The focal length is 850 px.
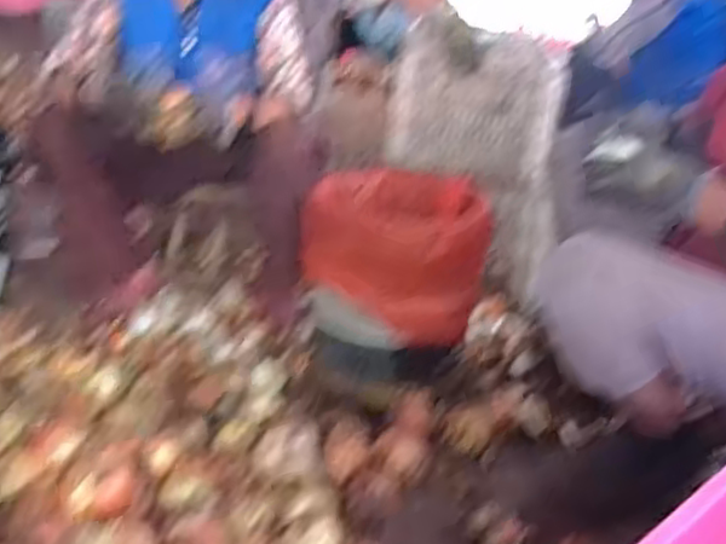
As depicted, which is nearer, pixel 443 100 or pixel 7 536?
pixel 7 536

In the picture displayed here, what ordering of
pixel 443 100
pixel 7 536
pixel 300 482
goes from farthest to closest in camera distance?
pixel 443 100 → pixel 300 482 → pixel 7 536

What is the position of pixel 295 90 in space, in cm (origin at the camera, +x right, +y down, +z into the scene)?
(-13.0, -35.4, 165.7)

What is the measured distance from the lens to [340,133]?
2509 mm

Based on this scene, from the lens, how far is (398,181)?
150.8cm

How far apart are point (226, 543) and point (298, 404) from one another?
45.8 centimetres

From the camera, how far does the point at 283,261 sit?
165.6 cm

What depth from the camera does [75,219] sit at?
165.6 cm

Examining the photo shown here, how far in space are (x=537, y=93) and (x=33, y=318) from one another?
1.107 m

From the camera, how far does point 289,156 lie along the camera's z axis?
1633 mm

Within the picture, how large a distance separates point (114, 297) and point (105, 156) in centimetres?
28.6

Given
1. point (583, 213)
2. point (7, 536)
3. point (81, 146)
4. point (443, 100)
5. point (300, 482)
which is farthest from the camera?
point (443, 100)

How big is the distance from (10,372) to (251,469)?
1.660ft

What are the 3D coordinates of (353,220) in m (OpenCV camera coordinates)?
(-0.015, -0.086, 1.427)

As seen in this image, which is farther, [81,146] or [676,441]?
[81,146]

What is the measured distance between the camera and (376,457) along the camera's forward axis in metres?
1.227

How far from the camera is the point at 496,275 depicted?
1.931 m

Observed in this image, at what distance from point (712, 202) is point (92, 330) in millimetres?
1110

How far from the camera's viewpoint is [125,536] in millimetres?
985

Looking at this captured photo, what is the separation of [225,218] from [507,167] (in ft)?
2.204

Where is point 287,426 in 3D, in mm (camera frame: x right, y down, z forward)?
(-105, 216, 1191)

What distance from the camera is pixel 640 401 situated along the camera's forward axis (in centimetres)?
122.5
